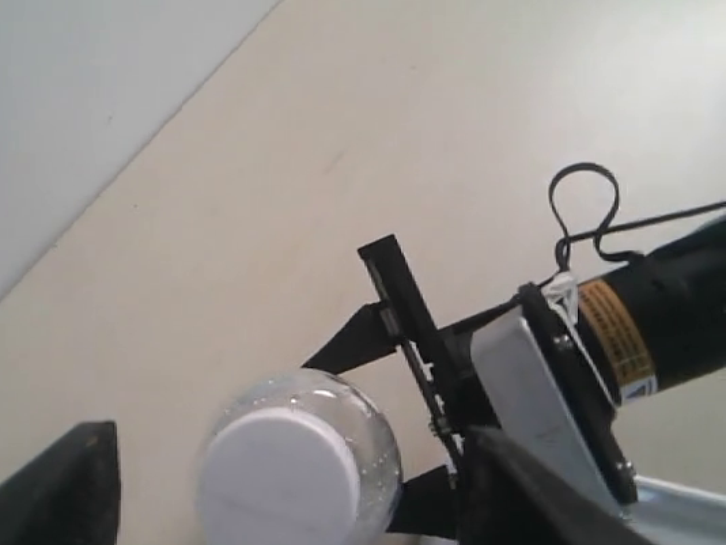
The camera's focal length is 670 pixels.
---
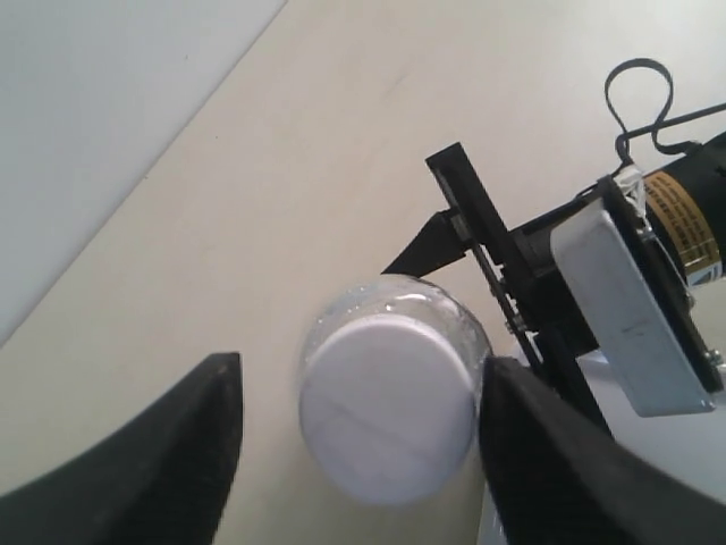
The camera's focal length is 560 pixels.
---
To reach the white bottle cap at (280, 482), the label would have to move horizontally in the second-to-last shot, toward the left.
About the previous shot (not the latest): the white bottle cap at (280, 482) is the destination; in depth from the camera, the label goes closer
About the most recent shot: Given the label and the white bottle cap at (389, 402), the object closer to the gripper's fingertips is the white bottle cap.
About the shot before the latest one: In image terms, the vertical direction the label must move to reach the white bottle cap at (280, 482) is down.
